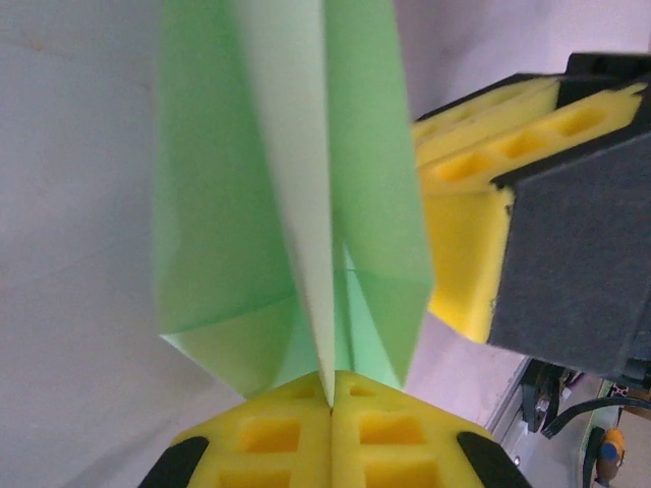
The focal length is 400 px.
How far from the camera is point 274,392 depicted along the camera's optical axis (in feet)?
0.260

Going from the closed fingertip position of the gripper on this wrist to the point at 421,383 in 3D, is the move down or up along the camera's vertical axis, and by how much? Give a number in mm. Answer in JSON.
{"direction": "down", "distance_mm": 29}

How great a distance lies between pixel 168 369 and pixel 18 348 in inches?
1.14

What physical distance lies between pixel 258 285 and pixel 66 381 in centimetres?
4.3

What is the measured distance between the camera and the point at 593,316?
80 mm

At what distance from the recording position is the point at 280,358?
0.105 metres

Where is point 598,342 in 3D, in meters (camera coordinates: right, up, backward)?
(0.057, -0.020, -0.082)

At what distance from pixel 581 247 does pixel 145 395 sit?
0.303 feet

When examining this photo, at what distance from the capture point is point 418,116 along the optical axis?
137mm

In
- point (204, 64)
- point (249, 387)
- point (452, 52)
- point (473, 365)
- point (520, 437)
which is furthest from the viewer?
point (520, 437)

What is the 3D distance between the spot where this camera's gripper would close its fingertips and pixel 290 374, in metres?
0.017

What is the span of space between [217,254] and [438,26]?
11.0 centimetres

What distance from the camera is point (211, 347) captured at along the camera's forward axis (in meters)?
0.094

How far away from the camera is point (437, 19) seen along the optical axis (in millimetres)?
135

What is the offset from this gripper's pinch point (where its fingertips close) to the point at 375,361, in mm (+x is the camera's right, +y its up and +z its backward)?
(12, 3, -14)

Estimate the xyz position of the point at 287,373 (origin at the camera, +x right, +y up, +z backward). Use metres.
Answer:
(-0.010, -0.035, -0.106)

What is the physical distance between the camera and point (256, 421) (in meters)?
0.071

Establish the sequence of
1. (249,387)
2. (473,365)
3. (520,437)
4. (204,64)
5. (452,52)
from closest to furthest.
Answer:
(204,64), (249,387), (452,52), (473,365), (520,437)

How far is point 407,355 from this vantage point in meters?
0.103

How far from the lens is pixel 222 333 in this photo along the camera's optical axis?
95 mm

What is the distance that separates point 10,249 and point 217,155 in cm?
4.0

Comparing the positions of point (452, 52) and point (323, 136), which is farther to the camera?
point (452, 52)

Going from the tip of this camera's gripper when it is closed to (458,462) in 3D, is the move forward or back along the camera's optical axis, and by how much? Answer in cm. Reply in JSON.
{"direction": "back", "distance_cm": 3.7}

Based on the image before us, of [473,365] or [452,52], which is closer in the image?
[452,52]

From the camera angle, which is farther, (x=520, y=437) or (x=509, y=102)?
(x=520, y=437)

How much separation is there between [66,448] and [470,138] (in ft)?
0.372

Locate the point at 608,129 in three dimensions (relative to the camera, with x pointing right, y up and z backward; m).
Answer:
(0.052, 0.021, -0.073)
